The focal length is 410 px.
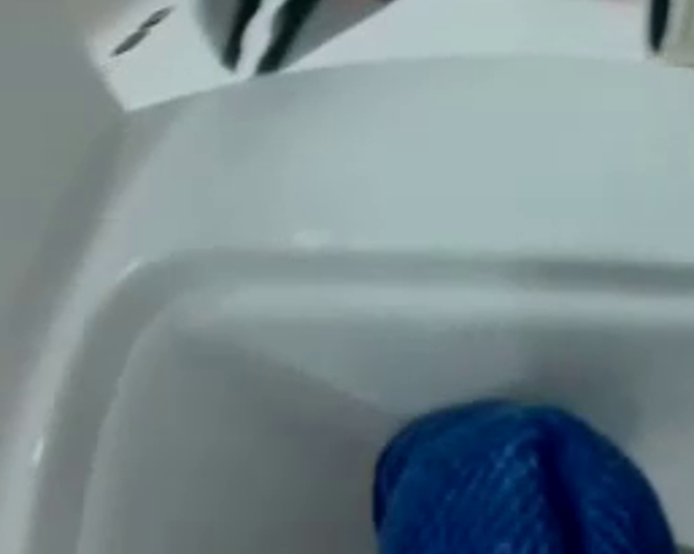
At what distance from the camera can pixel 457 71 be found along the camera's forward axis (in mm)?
69

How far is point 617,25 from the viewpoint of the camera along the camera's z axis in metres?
0.468

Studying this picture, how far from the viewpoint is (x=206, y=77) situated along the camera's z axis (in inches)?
29.13

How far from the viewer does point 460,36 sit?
607 mm

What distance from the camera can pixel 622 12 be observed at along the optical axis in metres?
0.470

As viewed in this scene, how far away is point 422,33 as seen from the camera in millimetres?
640

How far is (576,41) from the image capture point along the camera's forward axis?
1.639ft

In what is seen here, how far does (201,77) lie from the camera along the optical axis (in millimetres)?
744
